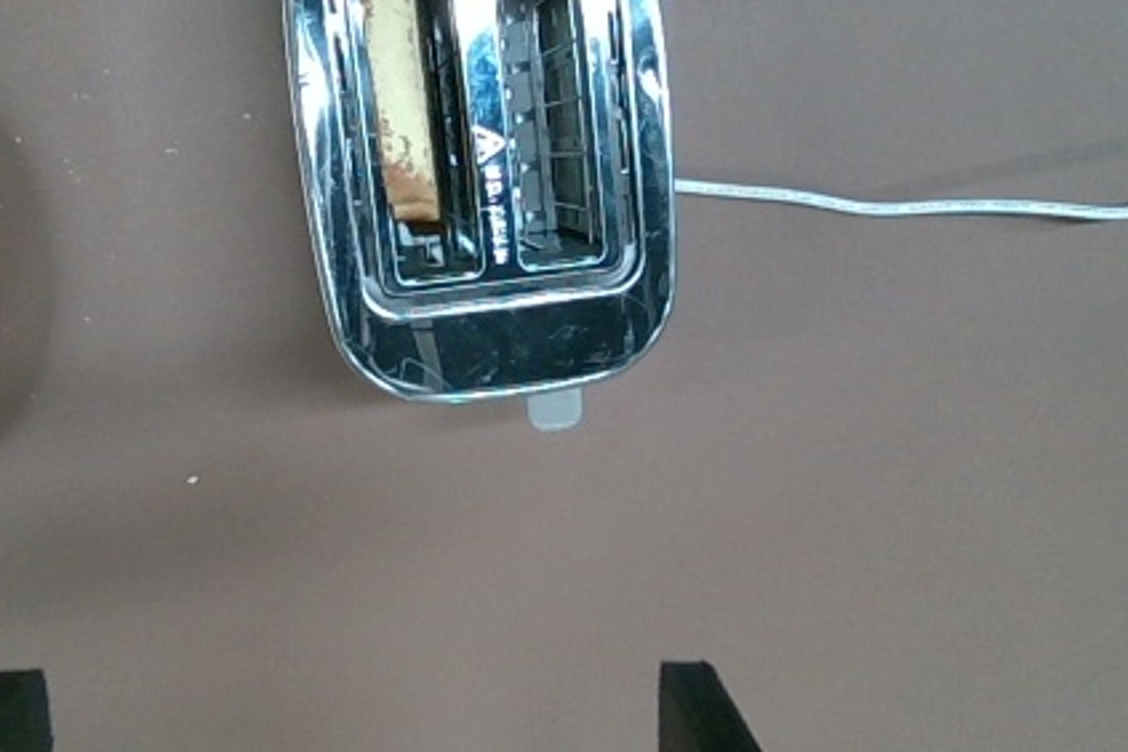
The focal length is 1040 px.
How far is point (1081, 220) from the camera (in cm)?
63.7
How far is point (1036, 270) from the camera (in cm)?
64.0
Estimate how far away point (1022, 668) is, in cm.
68.0
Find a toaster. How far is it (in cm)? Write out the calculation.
Location: (478, 89)
Endpoints: (295, 116), (666, 74)
Apparent size = sqrt((666 - 295)^2 + (116 - 74)^2) = 373 px
True size: about 15.5 cm
Depth = focal length * true size / apparent size = 1040 * 15.5 / 373 = 43.2 cm
